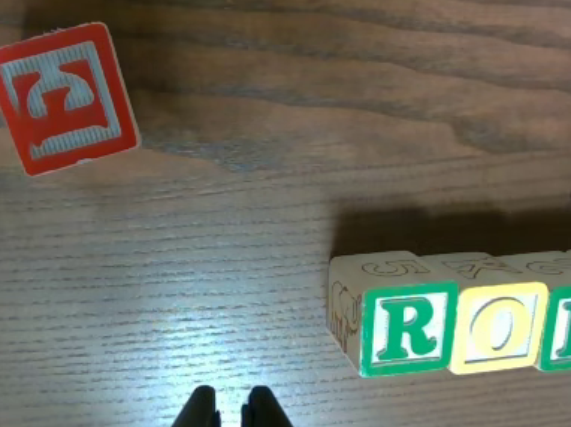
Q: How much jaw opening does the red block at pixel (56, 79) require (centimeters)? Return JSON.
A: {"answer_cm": 2.8}
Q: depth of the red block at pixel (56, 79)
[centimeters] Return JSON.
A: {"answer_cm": 11.2}
